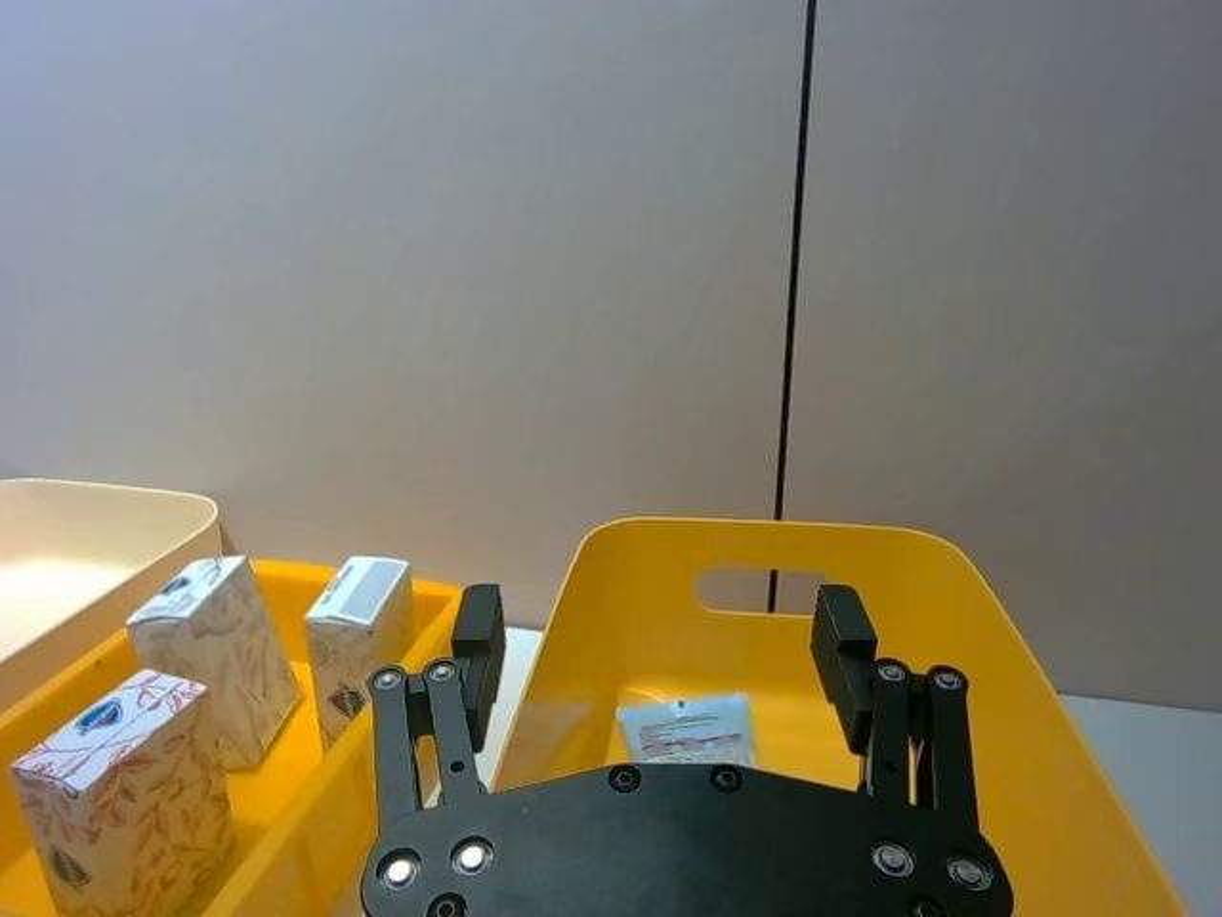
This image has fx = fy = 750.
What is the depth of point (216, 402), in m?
0.525
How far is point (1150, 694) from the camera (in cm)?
44.6
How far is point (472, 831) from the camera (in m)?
0.111
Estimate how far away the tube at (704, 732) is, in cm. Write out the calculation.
Physical size ≈ 7.3 cm
Endpoints: (625, 739), (750, 729)
Apparent size = √((750 − 625)² + (739 − 729)²) = 125 px
Distance from the camera = focal length × physical size ÷ apparent size = 750 × 7.3 ÷ 125 = 43.8 cm
